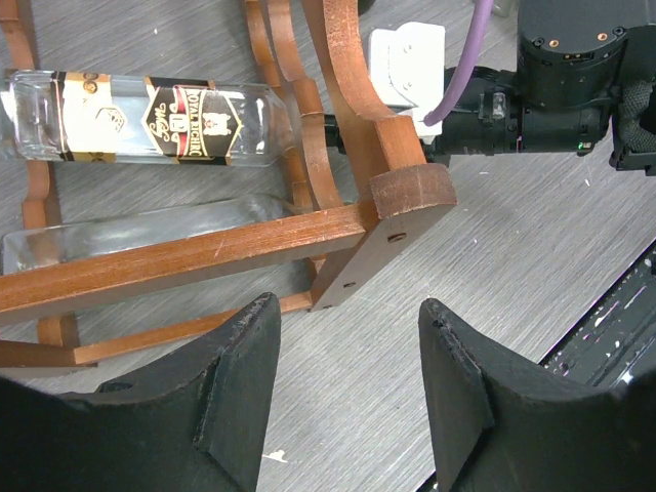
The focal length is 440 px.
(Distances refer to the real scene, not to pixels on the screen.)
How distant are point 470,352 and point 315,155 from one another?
218 mm

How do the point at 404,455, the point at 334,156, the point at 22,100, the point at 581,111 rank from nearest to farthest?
the point at 581,111
the point at 22,100
the point at 404,455
the point at 334,156

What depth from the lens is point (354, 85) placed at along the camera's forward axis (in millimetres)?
183

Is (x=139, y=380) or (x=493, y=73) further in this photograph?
(x=493, y=73)

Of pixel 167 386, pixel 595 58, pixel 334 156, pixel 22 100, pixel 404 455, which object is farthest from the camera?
pixel 334 156

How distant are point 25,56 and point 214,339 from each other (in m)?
0.422

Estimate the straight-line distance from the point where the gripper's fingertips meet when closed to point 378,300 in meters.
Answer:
0.264

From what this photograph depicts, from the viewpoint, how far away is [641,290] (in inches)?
17.57

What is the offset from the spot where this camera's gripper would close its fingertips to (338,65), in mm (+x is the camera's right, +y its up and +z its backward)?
(-2, 94, -36)

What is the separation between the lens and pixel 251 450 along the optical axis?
0.109 meters

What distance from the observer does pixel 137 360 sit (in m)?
0.368

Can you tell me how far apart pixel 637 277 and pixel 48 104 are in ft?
1.822

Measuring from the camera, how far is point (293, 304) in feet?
1.168

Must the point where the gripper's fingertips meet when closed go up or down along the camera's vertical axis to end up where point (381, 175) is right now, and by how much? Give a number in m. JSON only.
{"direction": "up", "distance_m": 0.042}

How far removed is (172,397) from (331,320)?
1.111 feet

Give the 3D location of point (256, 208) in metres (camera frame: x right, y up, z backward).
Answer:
(-0.056, 0.030, -0.358)

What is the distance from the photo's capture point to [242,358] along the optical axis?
0.320 feet

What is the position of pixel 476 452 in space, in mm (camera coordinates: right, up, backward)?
(25, -35, -73)

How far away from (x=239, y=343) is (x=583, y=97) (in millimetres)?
260

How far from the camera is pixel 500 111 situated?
0.946ft

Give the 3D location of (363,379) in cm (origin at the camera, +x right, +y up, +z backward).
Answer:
(3.2, -11.8, -38.8)

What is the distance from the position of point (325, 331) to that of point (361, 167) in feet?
0.813

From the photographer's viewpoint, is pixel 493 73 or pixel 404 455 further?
pixel 404 455

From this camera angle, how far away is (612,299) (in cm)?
43.9

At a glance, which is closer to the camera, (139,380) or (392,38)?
(139,380)

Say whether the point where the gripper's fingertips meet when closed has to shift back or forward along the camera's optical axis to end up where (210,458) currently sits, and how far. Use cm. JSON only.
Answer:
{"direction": "back", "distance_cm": 7.2}

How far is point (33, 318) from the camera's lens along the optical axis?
0.153 metres
